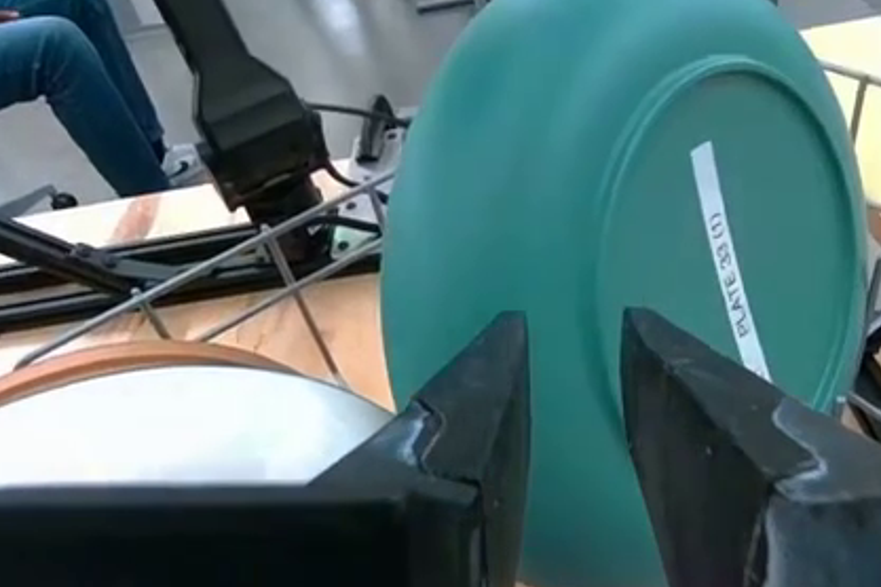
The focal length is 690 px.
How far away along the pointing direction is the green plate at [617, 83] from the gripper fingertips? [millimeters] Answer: 55 mm
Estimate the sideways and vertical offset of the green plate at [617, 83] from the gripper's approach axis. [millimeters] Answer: right 16 mm, then up 34 mm
